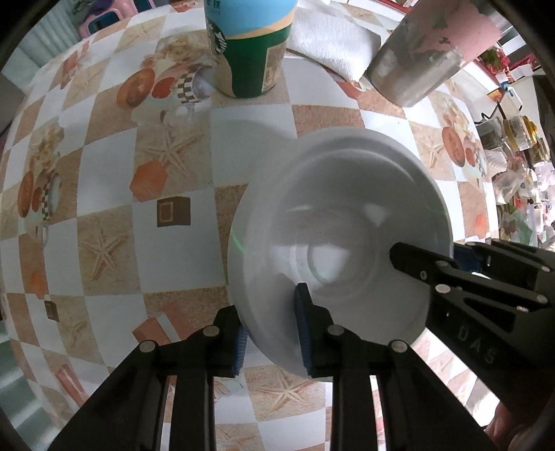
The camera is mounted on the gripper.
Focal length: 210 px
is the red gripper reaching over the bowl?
The gripper reaching over the bowl is black, not red.
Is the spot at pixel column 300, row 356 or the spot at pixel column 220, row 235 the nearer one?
The spot at pixel column 300, row 356.
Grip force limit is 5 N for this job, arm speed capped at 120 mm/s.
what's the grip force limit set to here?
5 N
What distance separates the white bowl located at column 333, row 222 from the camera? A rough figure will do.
Approximately 13 cm.
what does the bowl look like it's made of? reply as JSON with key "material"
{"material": "plastic"}
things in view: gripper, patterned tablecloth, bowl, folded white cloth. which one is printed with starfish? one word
Tablecloth
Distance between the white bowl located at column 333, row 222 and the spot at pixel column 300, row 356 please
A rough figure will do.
Approximately 8 cm.
